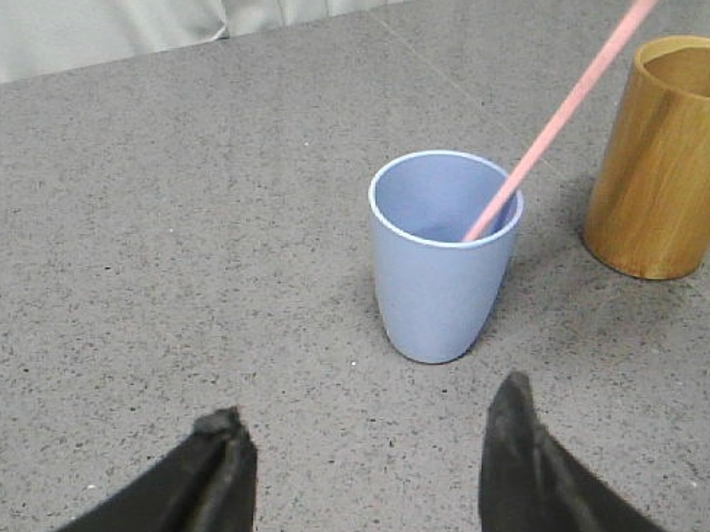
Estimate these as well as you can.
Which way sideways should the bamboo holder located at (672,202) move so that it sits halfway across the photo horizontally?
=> Left.
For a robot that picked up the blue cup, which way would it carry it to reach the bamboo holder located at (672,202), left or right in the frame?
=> Right.
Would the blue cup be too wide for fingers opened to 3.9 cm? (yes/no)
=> Yes.
